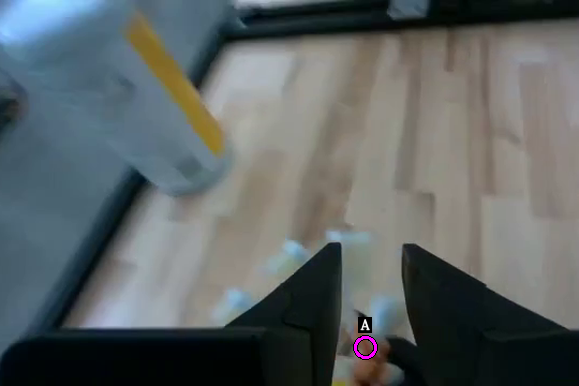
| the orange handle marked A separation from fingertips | 186 millimeters |
